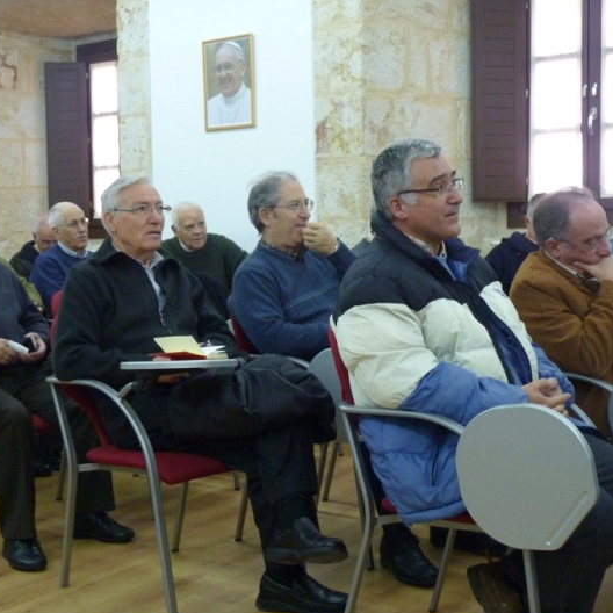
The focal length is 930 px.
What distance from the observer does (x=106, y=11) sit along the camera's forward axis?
7.11 m

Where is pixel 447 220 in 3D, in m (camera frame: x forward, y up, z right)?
(2.25, 0.21, 0.34)

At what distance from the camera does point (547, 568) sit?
1766mm

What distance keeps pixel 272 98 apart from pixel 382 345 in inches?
145

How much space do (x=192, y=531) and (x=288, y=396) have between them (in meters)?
1.01

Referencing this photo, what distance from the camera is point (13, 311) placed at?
347 centimetres

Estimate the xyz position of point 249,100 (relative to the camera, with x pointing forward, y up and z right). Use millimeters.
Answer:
(5497, 1219, -340)

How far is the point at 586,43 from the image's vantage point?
5449 mm

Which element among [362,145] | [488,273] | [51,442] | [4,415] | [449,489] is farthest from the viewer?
[362,145]

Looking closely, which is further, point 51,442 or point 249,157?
point 249,157

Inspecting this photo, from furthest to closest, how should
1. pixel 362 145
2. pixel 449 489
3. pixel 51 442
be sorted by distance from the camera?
pixel 362 145, pixel 51 442, pixel 449 489

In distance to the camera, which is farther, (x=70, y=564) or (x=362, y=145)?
(x=362, y=145)

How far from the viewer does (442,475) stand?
192cm

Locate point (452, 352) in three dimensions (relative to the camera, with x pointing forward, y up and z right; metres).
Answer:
(2.10, -0.10, 0.33)

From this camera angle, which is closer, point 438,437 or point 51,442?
point 438,437

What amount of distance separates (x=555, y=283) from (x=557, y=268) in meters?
0.09

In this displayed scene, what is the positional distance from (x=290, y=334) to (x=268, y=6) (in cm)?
290

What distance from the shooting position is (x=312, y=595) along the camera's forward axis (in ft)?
7.86

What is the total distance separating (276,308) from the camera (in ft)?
10.5

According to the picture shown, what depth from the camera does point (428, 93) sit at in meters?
5.45

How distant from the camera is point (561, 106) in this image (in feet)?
18.4

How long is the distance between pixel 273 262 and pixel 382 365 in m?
1.36

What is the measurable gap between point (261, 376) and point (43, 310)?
6.32 ft
